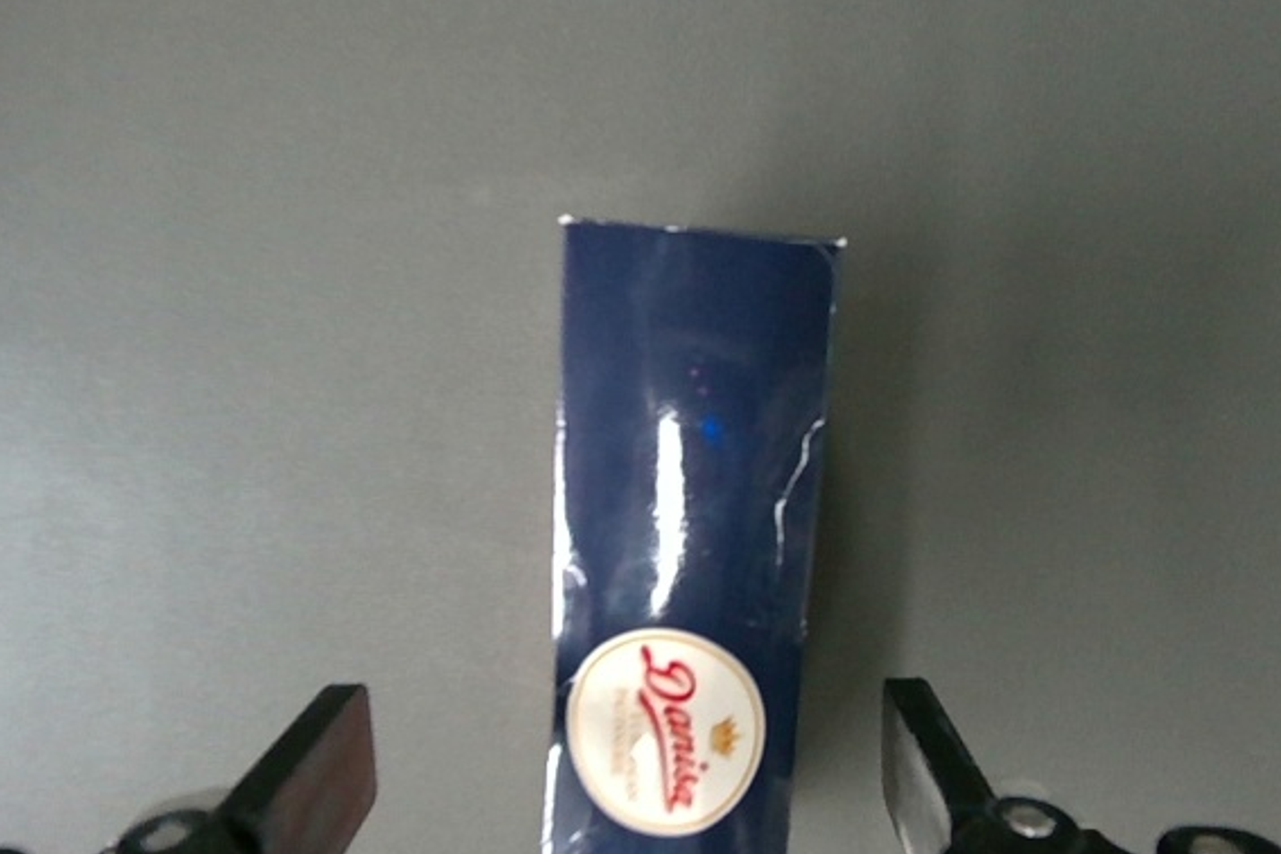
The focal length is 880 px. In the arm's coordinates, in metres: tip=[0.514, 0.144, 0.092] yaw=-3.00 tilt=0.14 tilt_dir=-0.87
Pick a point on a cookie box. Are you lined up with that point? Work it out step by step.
Cookie box: pixel (690, 595)
Where the gripper would land: (619, 680)
Gap right in the image ≈ 0.015 m
Gap up in the image ≈ 0.019 m
Image right, in the arm's axes = (cos(yaw), sin(yaw)) = (cos(-3.00), sin(-3.00)) = (-0.990, -0.141)
Image up, in the arm's axes = (-sin(yaw), cos(yaw)) = (0.141, -0.990)
Move = gap right × image right + gap up × image up = 0.015 × (-0.990, -0.141) + 0.019 × (0.141, -0.990) = (-0.012, -0.021) m
New position = tip + move = (0.514, 0.144) + (-0.012, -0.021) = (0.502, 0.123) m
Distance to move = √((-0.012)² + (-0.021)²) = 0.024 m
Lined up (within 0.02 m)? 0.024 ≥ 0.02, so no
